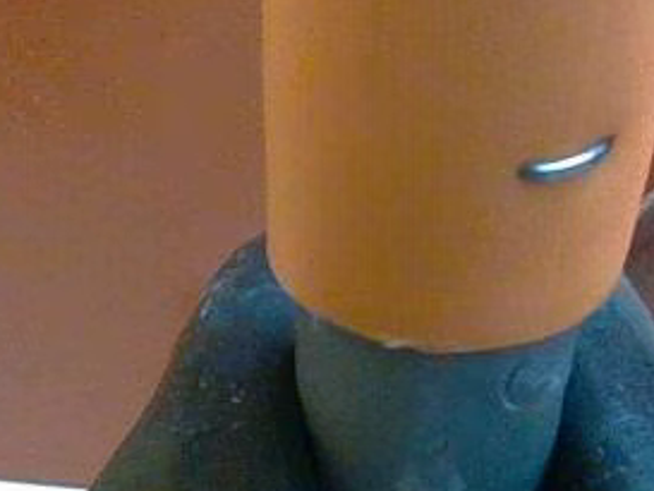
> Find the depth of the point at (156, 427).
2.7 inches.
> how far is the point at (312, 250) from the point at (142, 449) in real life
0.8 inches.
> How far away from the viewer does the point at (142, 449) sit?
2.6 inches.
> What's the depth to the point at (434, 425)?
2.5 inches.
